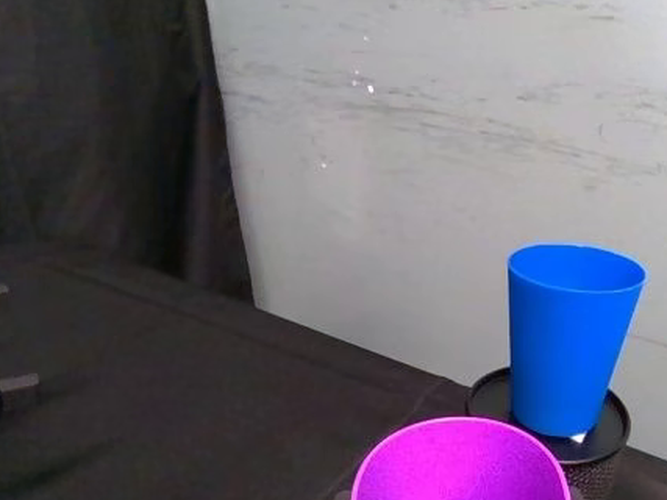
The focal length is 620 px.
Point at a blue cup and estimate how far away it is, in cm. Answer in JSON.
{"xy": [572, 294], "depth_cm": 26.2}
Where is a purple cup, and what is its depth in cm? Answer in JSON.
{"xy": [461, 499], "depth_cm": 16.9}
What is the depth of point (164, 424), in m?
0.46
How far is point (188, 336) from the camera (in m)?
0.57
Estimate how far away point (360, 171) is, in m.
0.86
